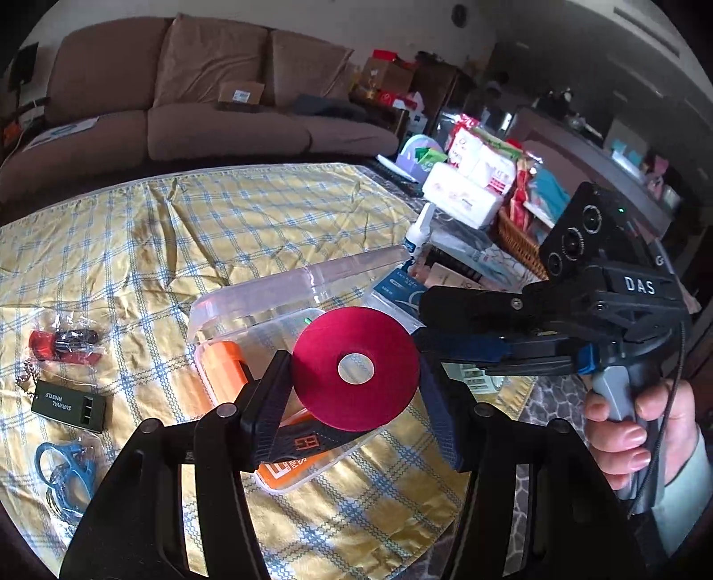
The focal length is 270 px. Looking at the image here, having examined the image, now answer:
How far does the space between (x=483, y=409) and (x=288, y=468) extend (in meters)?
0.116

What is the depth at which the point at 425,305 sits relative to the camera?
0.106 metres

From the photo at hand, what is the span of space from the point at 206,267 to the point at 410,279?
0.654 ft

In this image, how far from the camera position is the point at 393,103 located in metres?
1.710

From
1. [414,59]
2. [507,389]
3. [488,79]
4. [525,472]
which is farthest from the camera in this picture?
[488,79]

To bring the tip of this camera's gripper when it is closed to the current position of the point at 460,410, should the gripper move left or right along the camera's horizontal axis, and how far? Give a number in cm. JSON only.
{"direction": "right", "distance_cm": 3.3}

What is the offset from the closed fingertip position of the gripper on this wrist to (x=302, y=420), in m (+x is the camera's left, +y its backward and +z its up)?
(0.032, -0.023, -0.047)

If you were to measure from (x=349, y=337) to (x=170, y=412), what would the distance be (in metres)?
0.132

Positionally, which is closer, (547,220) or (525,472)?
(525,472)

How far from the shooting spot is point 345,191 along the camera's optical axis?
0.467 m

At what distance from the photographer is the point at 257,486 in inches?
4.72

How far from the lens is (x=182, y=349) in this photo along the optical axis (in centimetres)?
16.7

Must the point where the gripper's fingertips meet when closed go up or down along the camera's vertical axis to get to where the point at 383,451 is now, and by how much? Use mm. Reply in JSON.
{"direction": "down", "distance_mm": 76}

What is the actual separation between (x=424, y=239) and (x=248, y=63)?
4.550 ft

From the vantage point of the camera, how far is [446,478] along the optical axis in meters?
0.154

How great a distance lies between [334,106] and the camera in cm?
111.4

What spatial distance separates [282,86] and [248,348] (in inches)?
59.01

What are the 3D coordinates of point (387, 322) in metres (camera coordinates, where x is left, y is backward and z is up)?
(-0.014, -0.114, -0.015)

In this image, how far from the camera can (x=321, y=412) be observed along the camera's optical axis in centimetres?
10.3

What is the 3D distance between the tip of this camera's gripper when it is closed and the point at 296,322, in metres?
0.107

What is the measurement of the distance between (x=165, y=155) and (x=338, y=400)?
913 millimetres

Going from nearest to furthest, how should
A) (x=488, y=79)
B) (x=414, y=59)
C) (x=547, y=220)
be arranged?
(x=547, y=220)
(x=414, y=59)
(x=488, y=79)

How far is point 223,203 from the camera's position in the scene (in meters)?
0.328

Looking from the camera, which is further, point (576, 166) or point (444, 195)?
point (576, 166)

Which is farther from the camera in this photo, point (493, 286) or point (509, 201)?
point (509, 201)

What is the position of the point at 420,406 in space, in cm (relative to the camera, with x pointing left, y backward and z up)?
(-5.2, -19.8, -9.3)

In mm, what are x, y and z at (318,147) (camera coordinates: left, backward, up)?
(150, -1036, 584)
